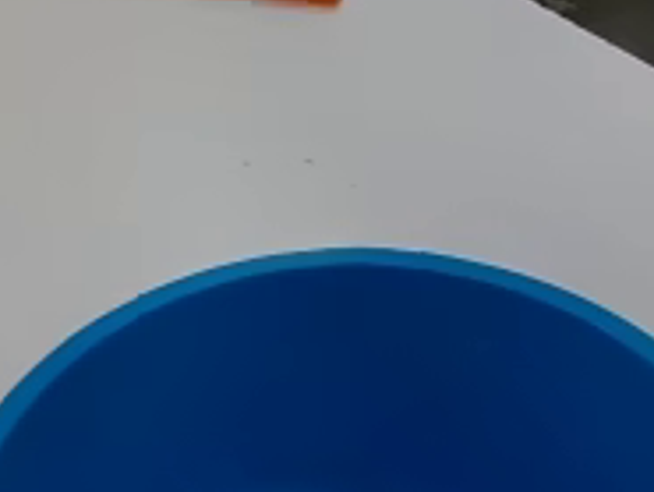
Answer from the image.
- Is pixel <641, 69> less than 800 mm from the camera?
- yes
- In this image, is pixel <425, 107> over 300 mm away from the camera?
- yes
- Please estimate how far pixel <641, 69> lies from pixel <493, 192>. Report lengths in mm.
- around 124 mm
